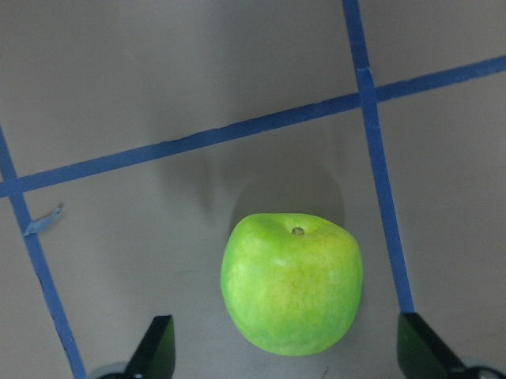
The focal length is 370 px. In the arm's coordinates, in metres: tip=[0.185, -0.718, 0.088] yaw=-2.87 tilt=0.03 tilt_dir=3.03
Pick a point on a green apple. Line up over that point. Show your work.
Green apple: pixel (291, 282)
Going straight down, the gripper lands at: (279, 301)
Gap right in the picture ~ 0.006 m
Gap up in the picture ~ 0.009 m
Picture right, in the arm's axes = (cos(yaw), sin(yaw)) = (cos(-2.87), sin(-2.87)) = (-0.963, -0.268)
Picture up, in the arm's axes = (-sin(yaw), cos(yaw)) = (0.268, -0.963)
Move = gap right * picture right + gap up * picture up = 0.006 * (-0.963, -0.268) + 0.009 * (0.268, -0.963) = (-0.003, -0.010) m
Goal = tip + move = (0.185, -0.718) + (-0.003, -0.010) = (0.182, -0.728) m
Length of the move = sqrt((-0.003)**2 + (-0.010)**2) = 0.010 m
Lined up already (within 0.02 m)? 0.010 < 0.02, so yes
